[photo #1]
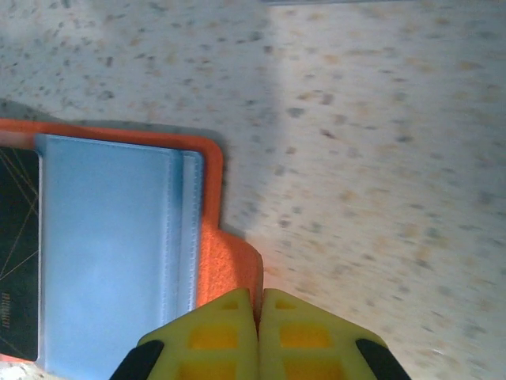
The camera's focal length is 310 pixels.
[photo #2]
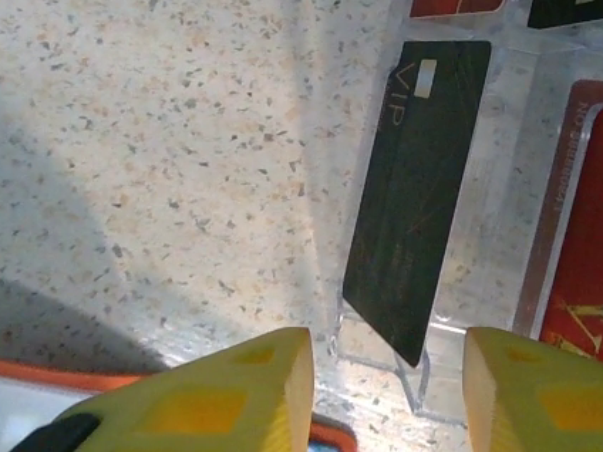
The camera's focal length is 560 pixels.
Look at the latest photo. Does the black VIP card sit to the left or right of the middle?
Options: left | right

right

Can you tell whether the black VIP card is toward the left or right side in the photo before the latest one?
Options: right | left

left

